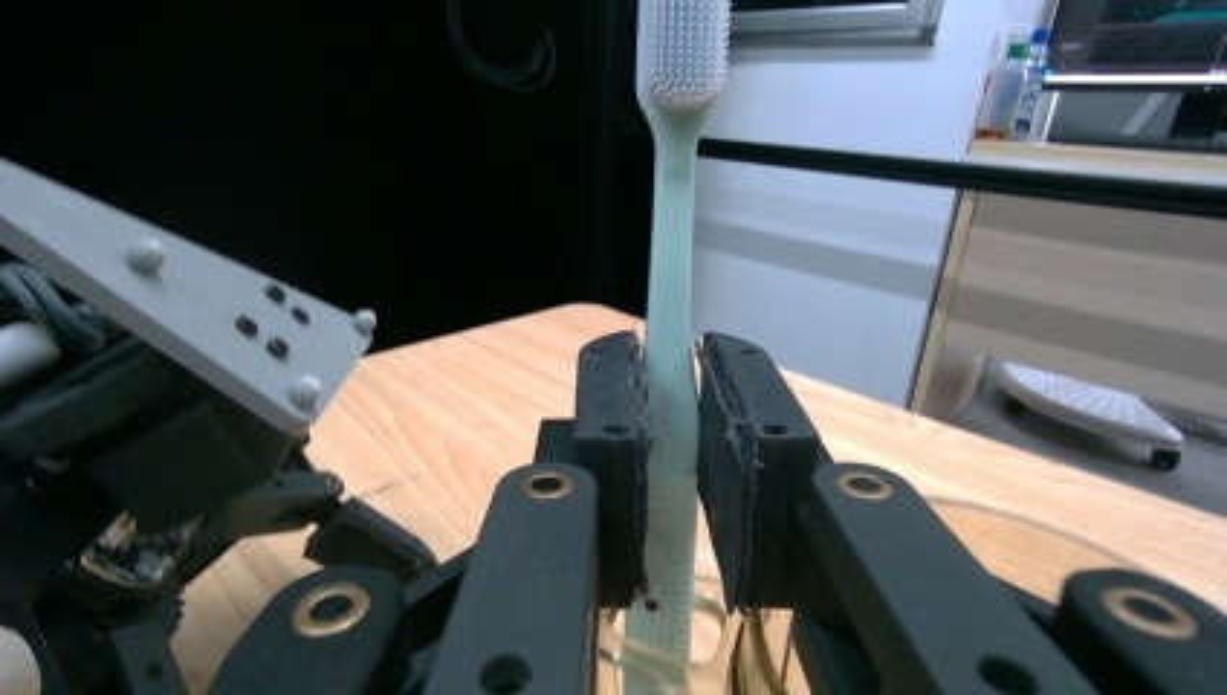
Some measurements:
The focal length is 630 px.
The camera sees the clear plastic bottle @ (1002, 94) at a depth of 124.2 centimetres.
